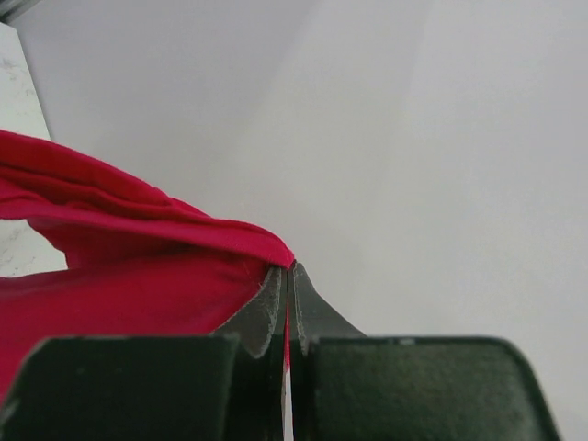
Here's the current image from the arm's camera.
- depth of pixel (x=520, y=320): 47.7 centimetres.
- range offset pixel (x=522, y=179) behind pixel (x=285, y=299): 35.9 centimetres.
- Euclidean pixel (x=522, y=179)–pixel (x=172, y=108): 54.1 centimetres.
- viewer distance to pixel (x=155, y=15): 60.1 centimetres.
